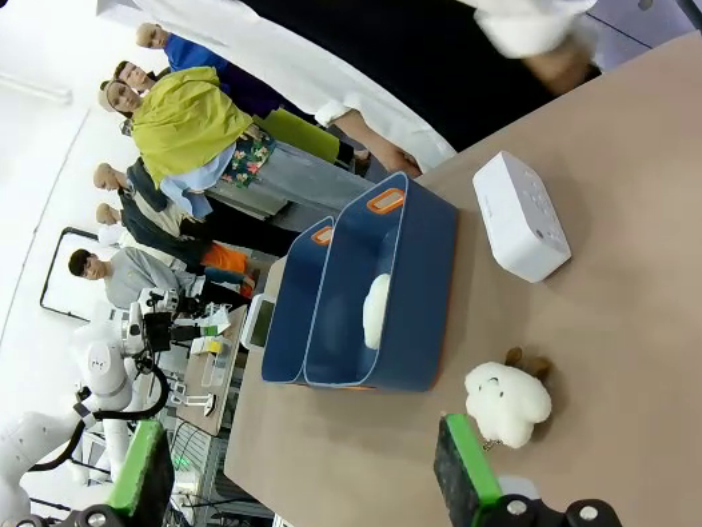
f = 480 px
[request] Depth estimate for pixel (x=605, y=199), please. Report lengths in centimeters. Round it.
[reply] Looking through the camera, pixel (x=605, y=199) is about 43 cm away.
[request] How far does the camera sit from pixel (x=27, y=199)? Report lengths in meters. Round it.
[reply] In this image, the depth of pixel (x=27, y=199) is roughly 4.34 m.
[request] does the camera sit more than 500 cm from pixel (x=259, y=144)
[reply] no
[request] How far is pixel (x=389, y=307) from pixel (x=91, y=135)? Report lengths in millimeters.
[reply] A straight line from pixel (x=389, y=307) to pixel (x=91, y=135) would be 5487 mm long.
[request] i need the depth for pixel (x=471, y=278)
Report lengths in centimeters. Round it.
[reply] The range from the camera to pixel (x=471, y=278) is 58 cm.
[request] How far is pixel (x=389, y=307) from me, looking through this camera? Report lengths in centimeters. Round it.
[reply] The depth of pixel (x=389, y=307) is 54 cm.
